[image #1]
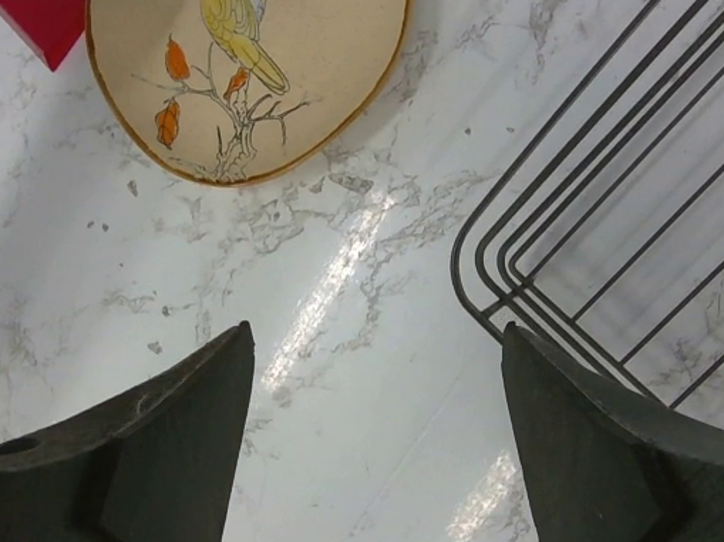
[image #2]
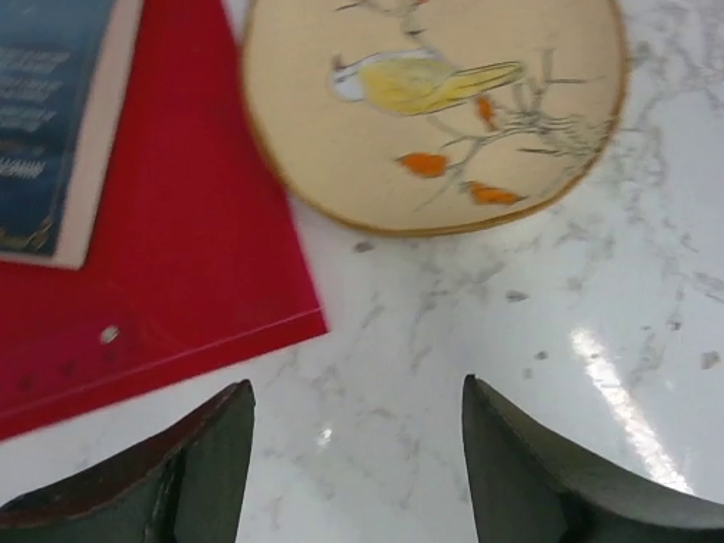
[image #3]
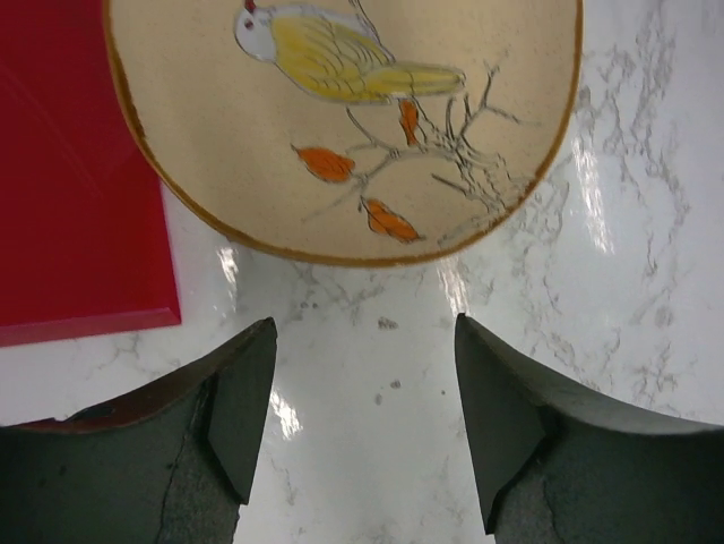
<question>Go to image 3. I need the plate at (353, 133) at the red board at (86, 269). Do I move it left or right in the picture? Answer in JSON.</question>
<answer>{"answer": "left"}</answer>
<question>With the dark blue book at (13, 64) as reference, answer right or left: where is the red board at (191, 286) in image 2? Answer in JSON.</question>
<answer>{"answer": "right"}</answer>
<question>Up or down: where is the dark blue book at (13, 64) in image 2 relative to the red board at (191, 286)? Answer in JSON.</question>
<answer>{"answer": "up"}</answer>
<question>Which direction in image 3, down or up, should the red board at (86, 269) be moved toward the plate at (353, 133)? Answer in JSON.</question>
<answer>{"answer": "up"}</answer>
